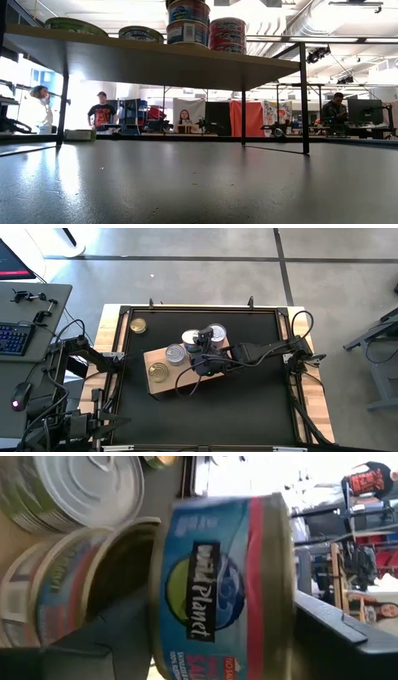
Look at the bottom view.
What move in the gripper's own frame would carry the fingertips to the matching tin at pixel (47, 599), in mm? Left: 74 millimetres, then down: 7 millimetres, then forward: 6 millimetres.
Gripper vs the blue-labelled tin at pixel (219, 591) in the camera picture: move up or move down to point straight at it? Up.
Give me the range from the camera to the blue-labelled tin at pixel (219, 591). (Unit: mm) 79 millimetres.
